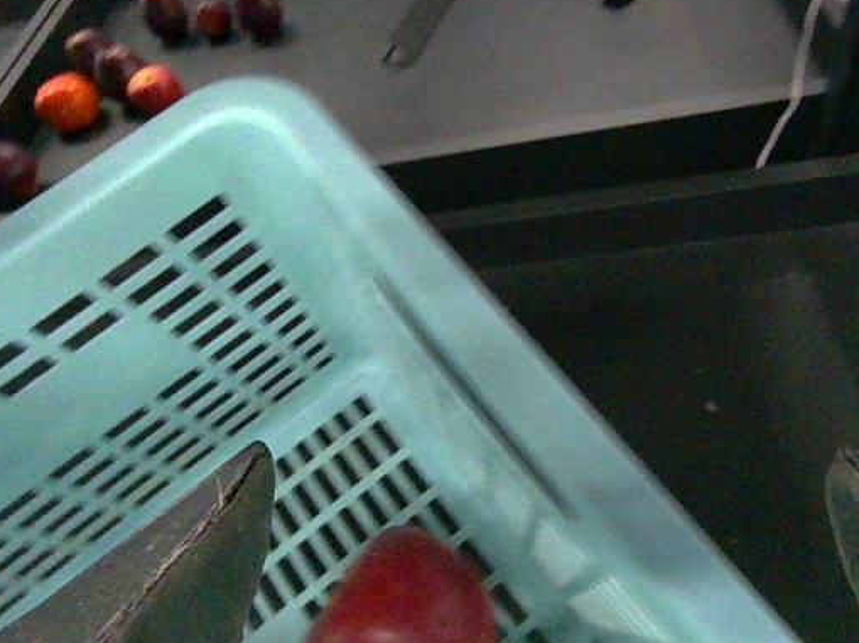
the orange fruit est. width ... 91 mm.
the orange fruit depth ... 1002 mm.
